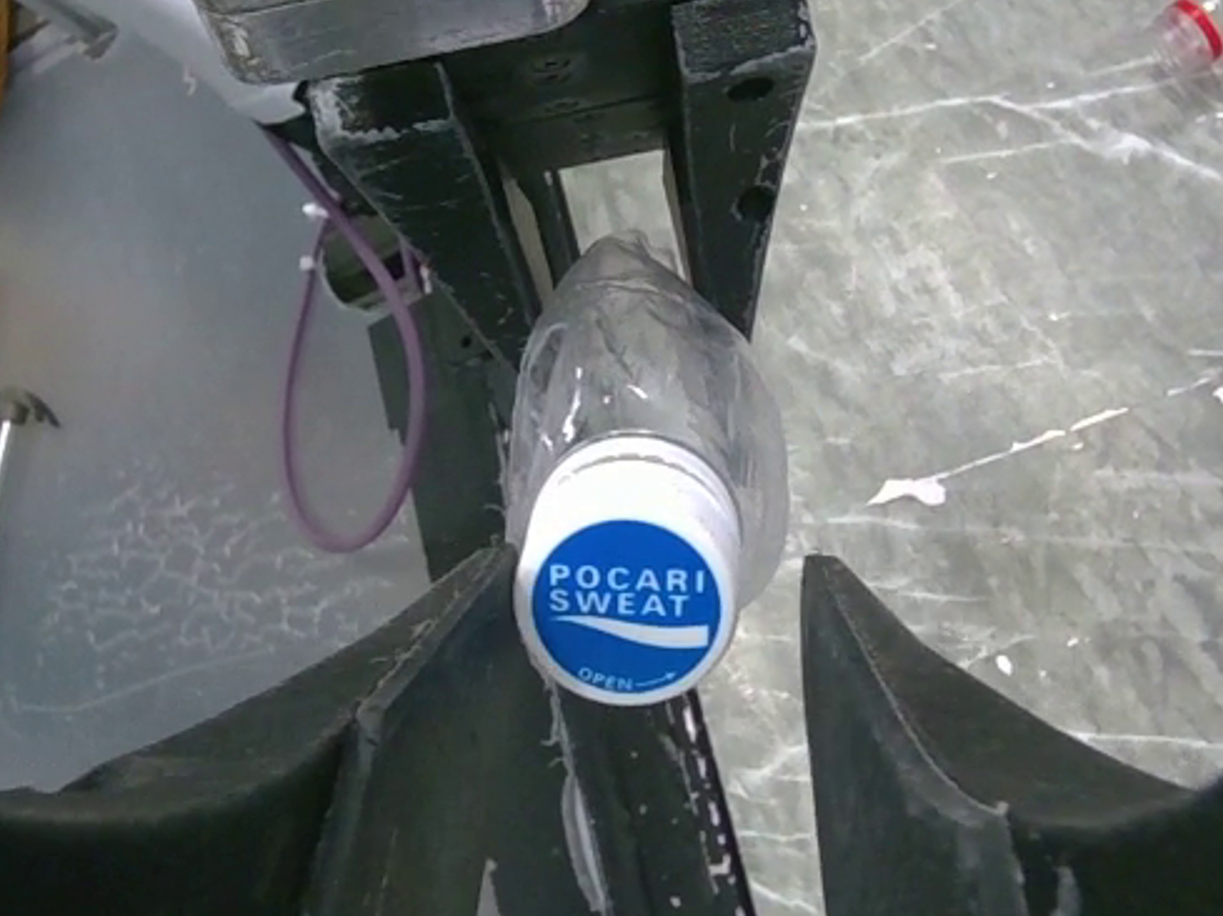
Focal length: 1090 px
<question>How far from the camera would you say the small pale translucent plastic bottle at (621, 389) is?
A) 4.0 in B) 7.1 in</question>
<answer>B</answer>
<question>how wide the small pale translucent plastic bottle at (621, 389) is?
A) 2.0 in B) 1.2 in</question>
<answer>A</answer>
